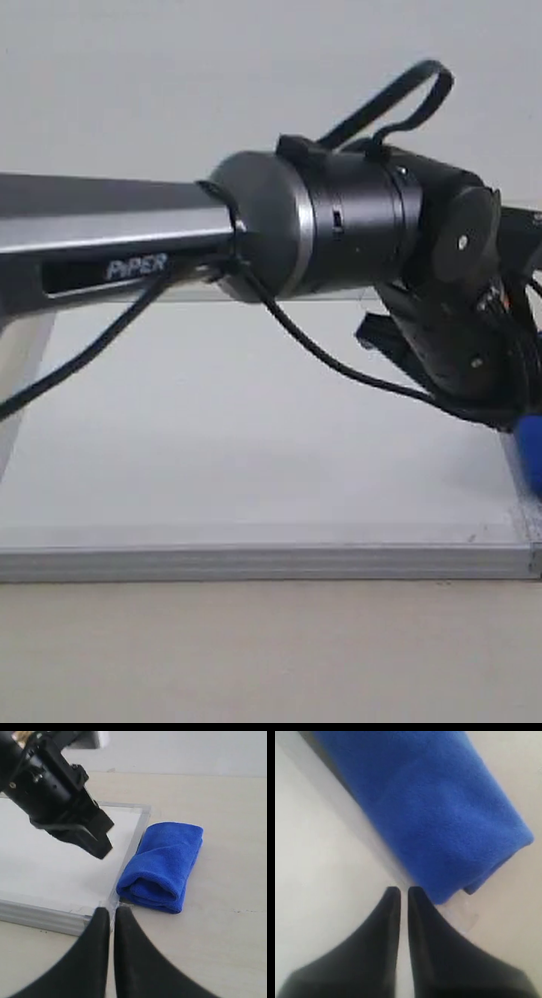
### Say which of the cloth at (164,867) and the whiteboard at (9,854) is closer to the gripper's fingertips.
the cloth

